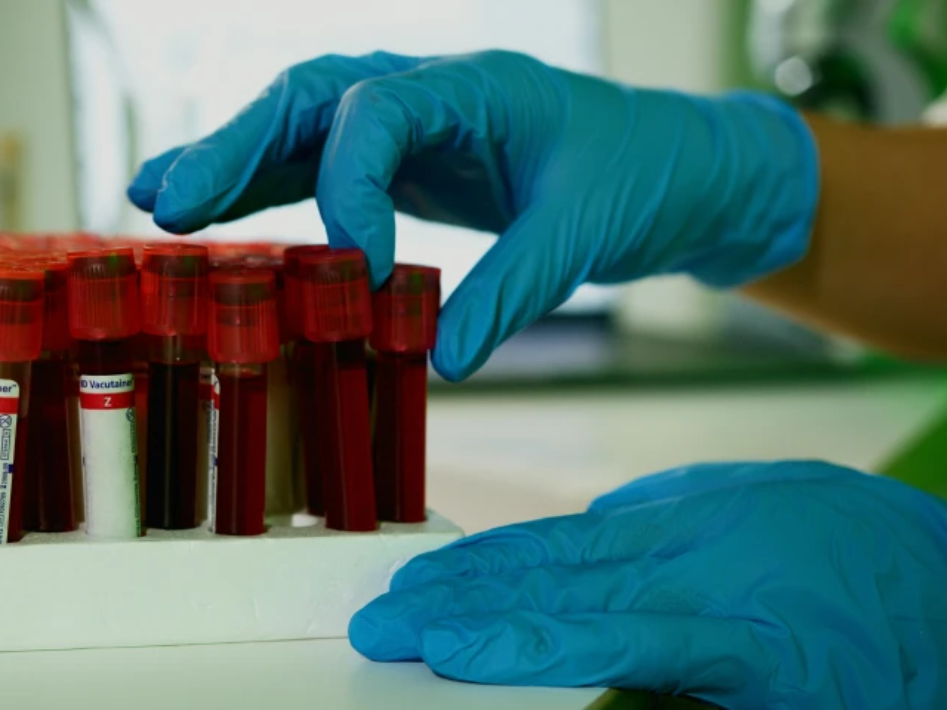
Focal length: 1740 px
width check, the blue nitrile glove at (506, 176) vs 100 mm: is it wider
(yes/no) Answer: no
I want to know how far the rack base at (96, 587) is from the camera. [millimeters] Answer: 368
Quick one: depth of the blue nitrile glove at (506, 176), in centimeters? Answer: 45.8
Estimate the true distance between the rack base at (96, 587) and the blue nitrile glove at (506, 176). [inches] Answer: 6.4
